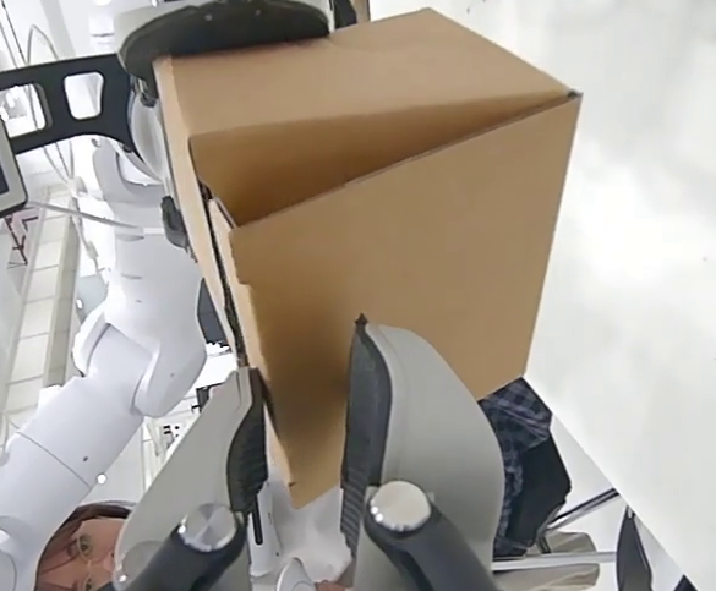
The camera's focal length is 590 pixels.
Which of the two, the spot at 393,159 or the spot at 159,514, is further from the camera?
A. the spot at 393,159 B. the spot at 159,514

A

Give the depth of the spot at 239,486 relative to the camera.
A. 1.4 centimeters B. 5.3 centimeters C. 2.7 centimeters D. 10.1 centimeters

D

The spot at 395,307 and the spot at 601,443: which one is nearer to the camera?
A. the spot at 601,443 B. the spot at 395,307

B

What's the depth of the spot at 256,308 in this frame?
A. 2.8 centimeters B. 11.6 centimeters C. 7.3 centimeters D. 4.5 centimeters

B

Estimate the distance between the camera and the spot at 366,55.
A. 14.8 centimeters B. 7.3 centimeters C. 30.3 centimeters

A

